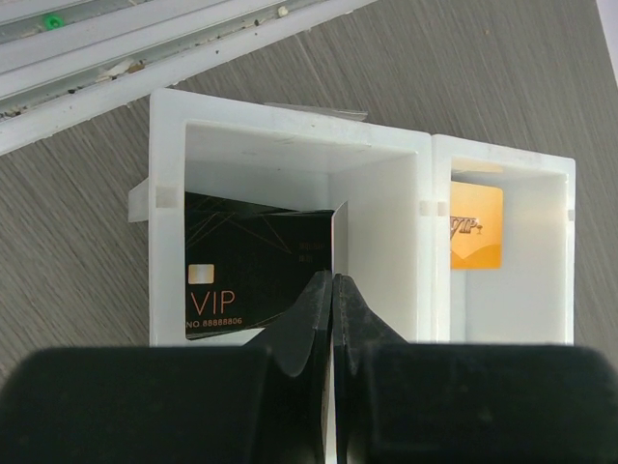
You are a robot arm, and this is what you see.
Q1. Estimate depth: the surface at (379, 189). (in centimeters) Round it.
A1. 20 centimeters

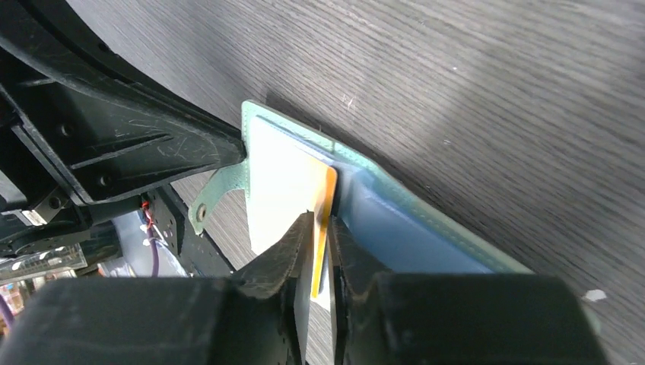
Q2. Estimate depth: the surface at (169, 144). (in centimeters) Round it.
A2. 16 centimeters

